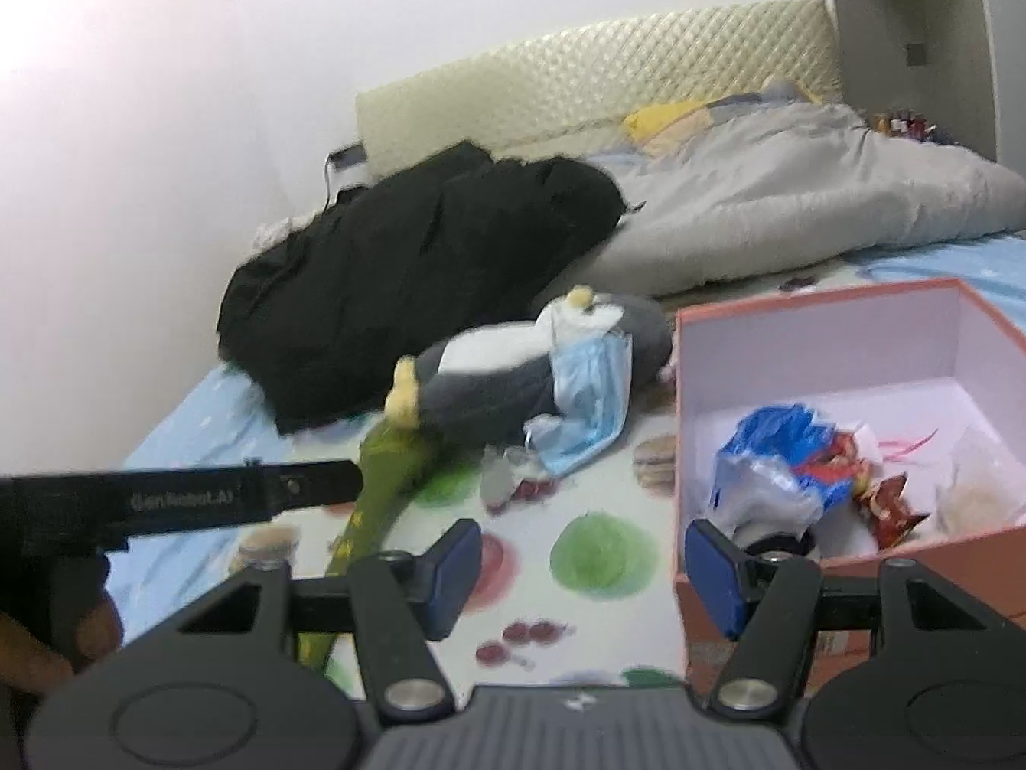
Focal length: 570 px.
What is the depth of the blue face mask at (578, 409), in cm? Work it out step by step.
Real size ≈ 15.4 cm
Endpoints: (555, 476), (606, 333)
Size in the image = sqrt((606 - 555)^2 + (476 - 333)^2) = 152 px
Distance from the camera = focal length * real size / size in the image = 570 * 15.4 / 152 = 57.8 cm
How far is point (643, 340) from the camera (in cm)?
60.6
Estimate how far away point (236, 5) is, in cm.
164.5
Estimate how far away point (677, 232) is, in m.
0.770
